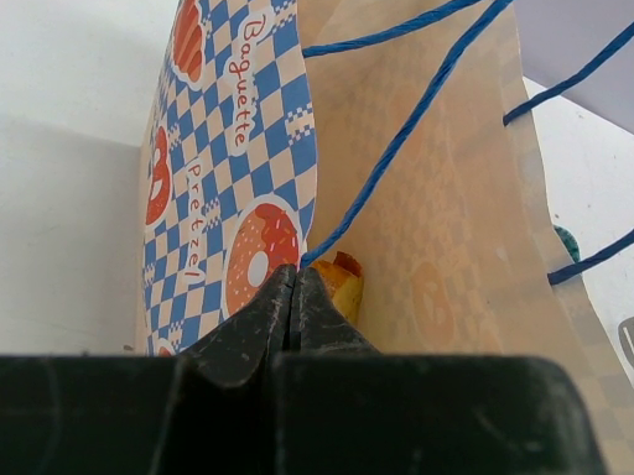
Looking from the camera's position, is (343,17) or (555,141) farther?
(555,141)

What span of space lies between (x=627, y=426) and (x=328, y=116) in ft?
0.906

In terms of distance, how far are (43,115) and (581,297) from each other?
41.0cm

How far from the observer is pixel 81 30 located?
0.437 m

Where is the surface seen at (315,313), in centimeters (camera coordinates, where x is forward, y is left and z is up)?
(10.3, 0.0, -1.6)

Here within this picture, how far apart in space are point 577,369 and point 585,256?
1.609 feet

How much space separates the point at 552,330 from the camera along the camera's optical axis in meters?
0.202

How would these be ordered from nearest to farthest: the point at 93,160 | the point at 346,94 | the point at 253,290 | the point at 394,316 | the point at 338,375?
the point at 338,375, the point at 253,290, the point at 394,316, the point at 346,94, the point at 93,160

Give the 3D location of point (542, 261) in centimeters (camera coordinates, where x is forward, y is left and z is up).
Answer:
(20.6, -9.6, -1.0)

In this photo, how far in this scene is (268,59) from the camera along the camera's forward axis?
0.186 meters

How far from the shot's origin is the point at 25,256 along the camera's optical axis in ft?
1.172

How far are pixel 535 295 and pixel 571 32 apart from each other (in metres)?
0.567

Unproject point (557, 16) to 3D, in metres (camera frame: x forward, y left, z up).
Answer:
(0.609, -0.308, 0.282)

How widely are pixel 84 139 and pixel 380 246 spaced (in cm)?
26.5

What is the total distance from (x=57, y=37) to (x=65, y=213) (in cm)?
17.0

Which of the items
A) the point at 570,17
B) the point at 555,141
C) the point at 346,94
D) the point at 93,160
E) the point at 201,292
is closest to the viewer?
the point at 201,292

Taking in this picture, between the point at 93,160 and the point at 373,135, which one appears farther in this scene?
the point at 93,160

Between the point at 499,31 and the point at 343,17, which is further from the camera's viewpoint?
the point at 343,17

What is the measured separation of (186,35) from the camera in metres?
0.245

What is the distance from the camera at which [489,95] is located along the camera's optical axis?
0.238m

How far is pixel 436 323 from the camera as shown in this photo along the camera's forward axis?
0.275m

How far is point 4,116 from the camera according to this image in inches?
15.10

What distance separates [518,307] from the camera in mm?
218
